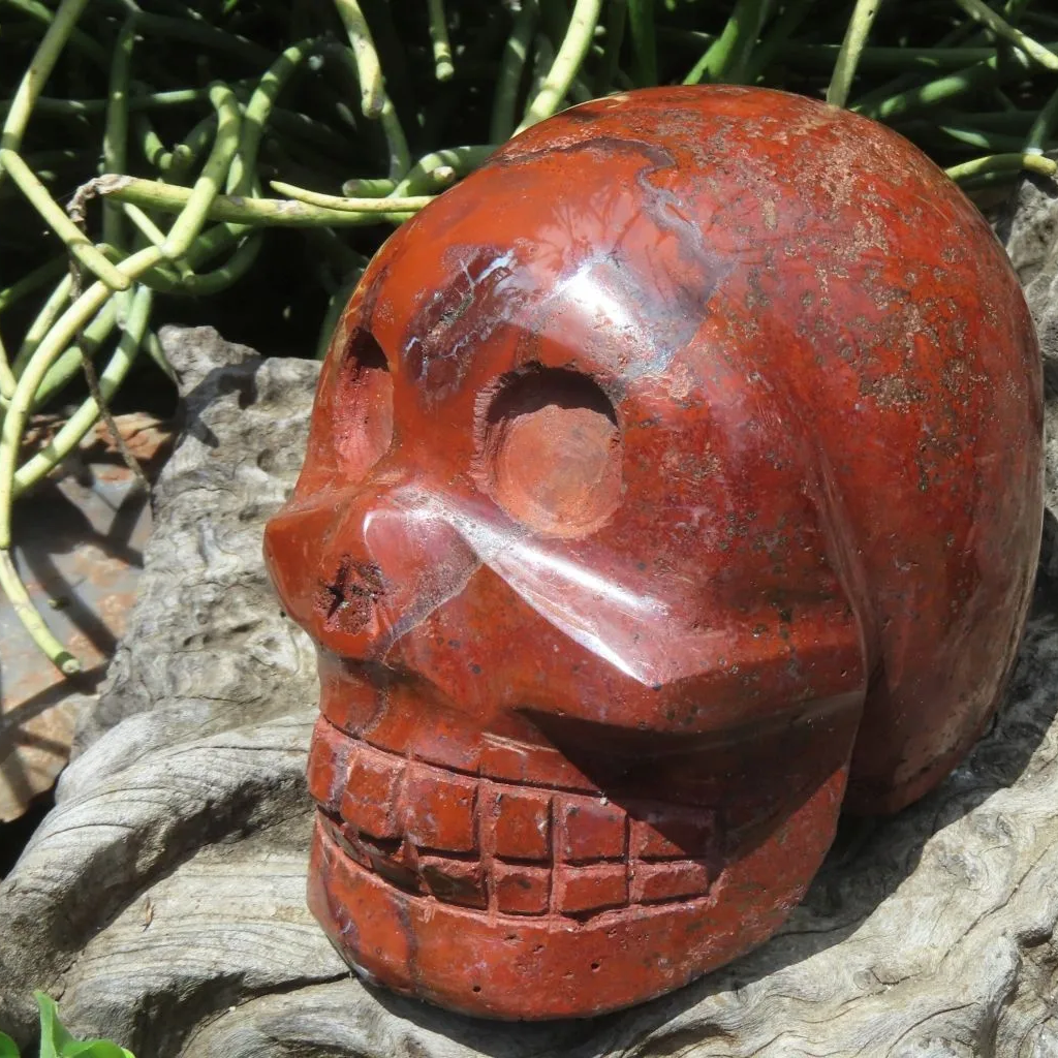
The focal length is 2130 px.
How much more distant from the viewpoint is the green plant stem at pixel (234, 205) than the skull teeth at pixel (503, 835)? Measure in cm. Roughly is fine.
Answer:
roughly 8 cm
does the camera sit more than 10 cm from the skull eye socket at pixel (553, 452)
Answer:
yes
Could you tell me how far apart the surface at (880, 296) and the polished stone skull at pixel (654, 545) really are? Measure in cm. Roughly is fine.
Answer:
roughly 5 cm
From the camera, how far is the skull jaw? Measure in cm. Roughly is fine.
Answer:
roughly 32 cm
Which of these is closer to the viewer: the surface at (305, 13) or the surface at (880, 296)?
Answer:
the surface at (880, 296)
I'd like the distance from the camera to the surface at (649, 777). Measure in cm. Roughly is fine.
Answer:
roughly 32 cm
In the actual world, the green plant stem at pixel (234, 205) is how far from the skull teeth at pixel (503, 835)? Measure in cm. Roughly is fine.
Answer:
roughly 14 cm
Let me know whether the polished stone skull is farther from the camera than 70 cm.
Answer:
no
